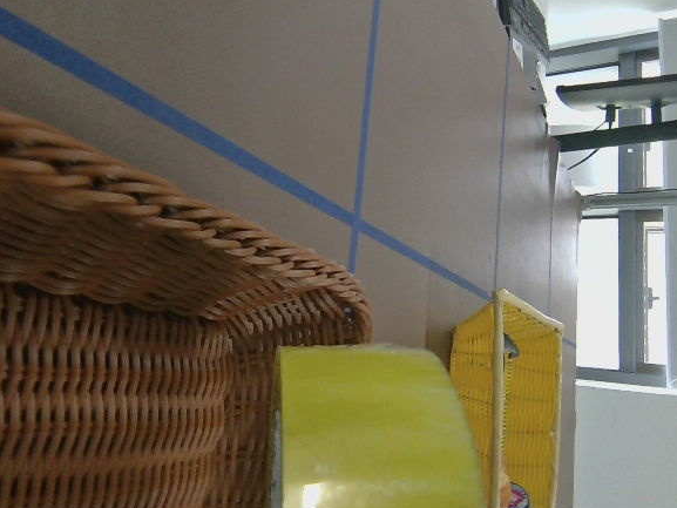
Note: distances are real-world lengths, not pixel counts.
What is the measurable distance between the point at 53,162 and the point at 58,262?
5.2cm

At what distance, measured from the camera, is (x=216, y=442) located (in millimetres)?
262

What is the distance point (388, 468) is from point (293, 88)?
0.857 feet

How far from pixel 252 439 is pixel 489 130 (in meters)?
0.574

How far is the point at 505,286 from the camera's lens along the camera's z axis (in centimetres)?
79.0

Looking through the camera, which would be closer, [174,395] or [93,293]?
[93,293]

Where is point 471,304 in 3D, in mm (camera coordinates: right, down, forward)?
(158, 60, 649)

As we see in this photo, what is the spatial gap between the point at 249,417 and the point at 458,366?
0.340m

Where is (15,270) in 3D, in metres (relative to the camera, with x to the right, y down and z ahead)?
(-0.107, 0.005, 0.181)

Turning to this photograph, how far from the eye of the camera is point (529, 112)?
3.064 feet

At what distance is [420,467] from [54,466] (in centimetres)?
13.7

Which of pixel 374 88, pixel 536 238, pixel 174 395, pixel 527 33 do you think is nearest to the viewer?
pixel 174 395

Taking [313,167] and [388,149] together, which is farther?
[388,149]

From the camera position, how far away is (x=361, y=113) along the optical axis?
41.8cm

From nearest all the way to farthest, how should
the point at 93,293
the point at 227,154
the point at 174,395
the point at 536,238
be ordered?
the point at 93,293 → the point at 174,395 → the point at 227,154 → the point at 536,238

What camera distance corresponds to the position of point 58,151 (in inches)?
5.51

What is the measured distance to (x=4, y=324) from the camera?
0.606 ft

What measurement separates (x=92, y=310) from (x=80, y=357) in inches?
0.72

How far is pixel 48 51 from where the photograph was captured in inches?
8.10

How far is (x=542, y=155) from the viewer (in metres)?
1.034

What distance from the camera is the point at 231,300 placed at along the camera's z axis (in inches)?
9.90

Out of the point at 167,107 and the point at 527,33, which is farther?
the point at 527,33

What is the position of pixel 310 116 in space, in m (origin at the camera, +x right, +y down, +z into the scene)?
(-0.019, -0.090, 0.358)
